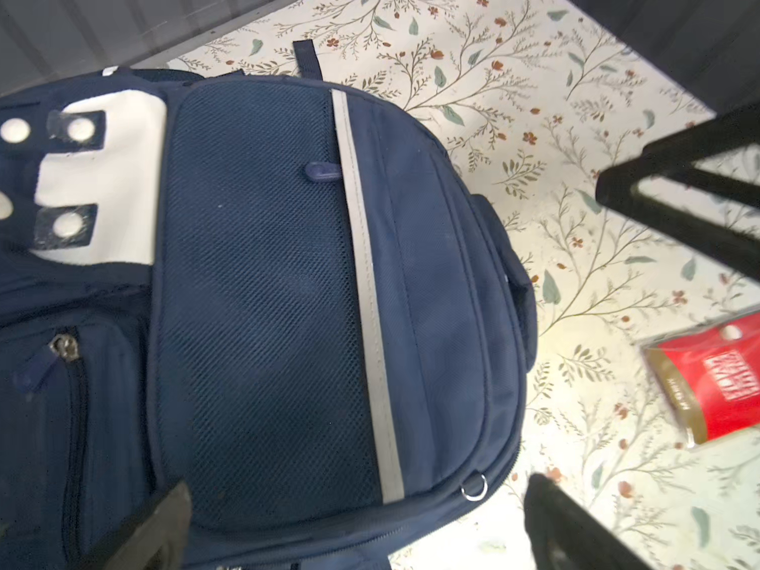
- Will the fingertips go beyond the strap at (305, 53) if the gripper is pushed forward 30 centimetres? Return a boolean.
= False
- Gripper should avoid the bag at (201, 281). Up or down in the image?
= down
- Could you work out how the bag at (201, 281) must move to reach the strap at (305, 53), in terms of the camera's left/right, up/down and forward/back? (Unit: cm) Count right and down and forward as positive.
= 2.0, -26.4, 22.8
